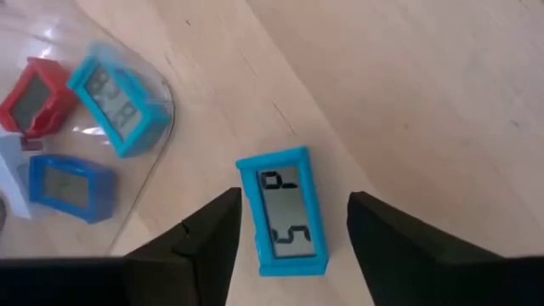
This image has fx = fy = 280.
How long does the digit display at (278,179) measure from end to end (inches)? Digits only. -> 2
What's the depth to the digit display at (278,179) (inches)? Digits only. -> 5
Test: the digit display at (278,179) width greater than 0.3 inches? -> Yes
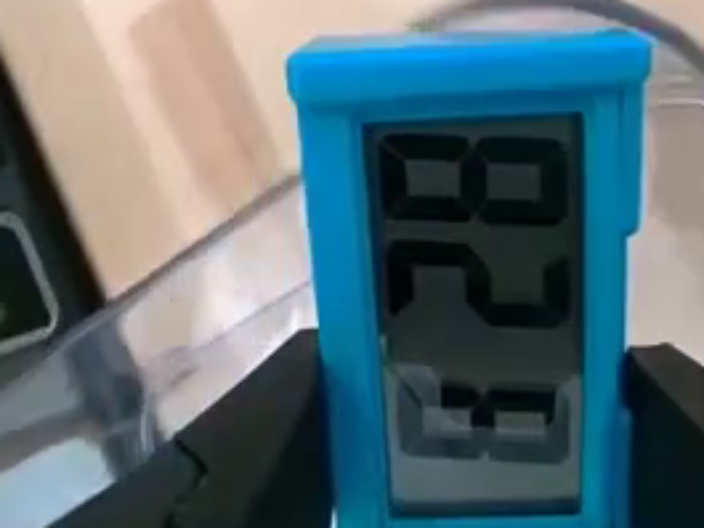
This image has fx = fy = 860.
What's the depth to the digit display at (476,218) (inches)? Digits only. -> 4
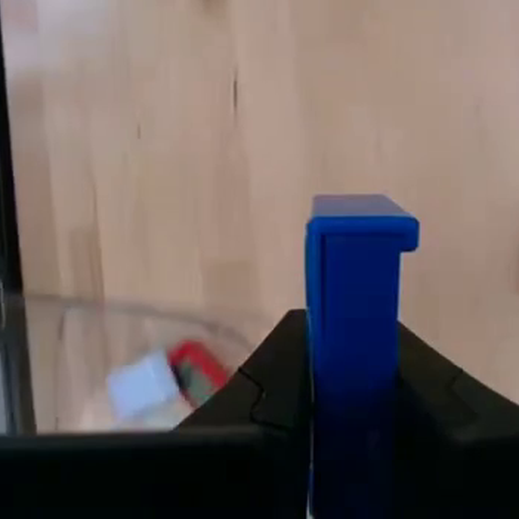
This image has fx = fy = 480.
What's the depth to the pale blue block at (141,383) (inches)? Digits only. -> 14
